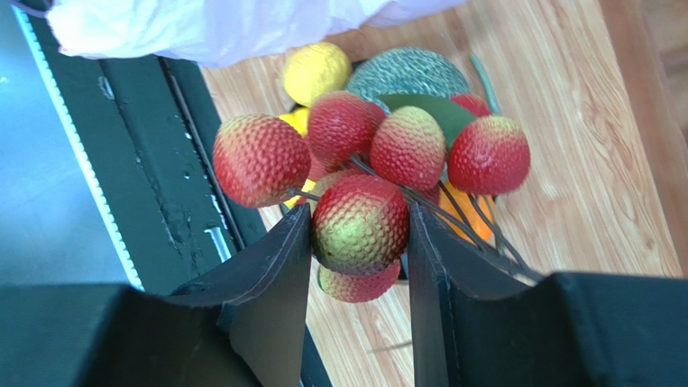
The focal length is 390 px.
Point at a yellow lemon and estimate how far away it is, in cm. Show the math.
Location: (318, 66)
Edge pixels: (284, 88), (346, 54)
Span in the image = √((346 − 284)² + (88 − 54)²) = 71 px
True span ≈ 6.0 cm
Distance from the camera = focal length × true span / span in the image = 390 × 6.0 / 71 = 33.0 cm
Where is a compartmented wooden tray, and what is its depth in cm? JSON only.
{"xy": [673, 4], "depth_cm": 37.8}
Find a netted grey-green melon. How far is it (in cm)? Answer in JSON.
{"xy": [408, 70], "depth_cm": 28.6}
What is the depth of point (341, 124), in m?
0.19
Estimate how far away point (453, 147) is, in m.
0.18
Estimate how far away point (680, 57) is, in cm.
37.8
